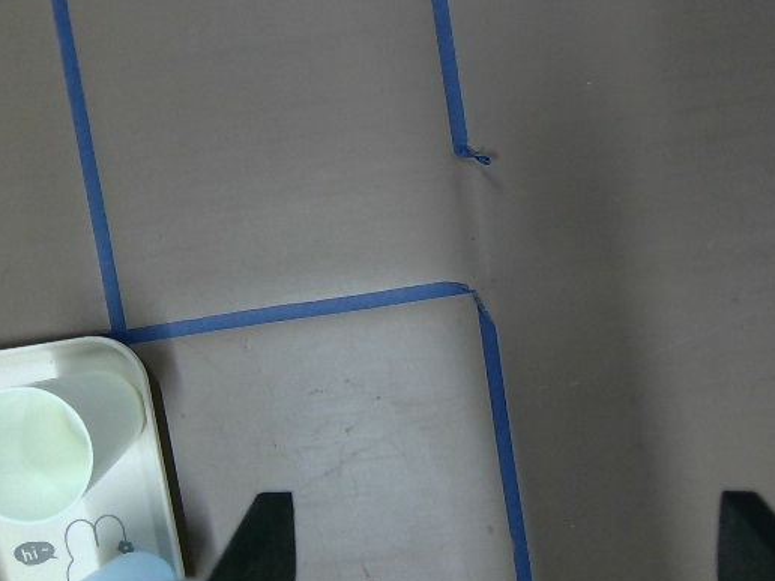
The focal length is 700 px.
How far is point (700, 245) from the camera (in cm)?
44.7
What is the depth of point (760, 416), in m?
0.46
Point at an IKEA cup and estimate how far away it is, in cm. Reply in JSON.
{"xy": [50, 436], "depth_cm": 46.6}
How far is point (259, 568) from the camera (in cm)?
11.8
